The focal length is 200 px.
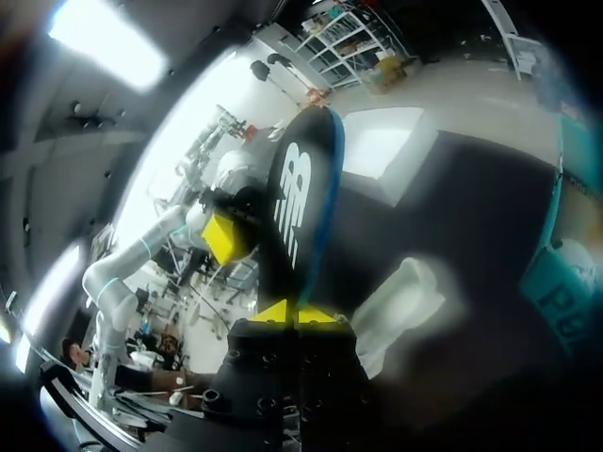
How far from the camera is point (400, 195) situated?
435 millimetres

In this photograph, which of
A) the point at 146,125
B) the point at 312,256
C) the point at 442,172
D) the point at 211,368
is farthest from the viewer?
the point at 146,125

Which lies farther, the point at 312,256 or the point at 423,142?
the point at 423,142

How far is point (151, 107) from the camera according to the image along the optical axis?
9.983 feet

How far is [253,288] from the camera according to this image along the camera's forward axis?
2142mm

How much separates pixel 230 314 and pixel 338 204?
7.436ft

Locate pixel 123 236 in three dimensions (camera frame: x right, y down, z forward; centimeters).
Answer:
(-448.0, 22.8, 376.9)

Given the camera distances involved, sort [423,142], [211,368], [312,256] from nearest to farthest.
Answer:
1. [312,256]
2. [423,142]
3. [211,368]

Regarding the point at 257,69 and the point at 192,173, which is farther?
the point at 257,69

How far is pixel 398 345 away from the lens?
0.907ft

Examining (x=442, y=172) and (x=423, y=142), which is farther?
(x=423, y=142)

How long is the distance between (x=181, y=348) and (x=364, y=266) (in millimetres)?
4252

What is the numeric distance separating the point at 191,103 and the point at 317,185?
496.9 centimetres

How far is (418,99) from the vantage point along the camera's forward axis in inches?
68.50

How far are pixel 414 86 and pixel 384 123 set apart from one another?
2655 millimetres

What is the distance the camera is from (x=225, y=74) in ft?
11.079

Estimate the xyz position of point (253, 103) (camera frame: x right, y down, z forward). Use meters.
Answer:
(-0.956, -2.891, 3.883)

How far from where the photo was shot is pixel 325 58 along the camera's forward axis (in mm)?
3477

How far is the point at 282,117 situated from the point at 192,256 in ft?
12.553

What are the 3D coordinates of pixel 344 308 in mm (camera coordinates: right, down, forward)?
(109, 179, 409)

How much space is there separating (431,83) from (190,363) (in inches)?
221.10

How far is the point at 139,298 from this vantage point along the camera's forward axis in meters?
3.143

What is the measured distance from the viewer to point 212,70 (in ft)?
10.548
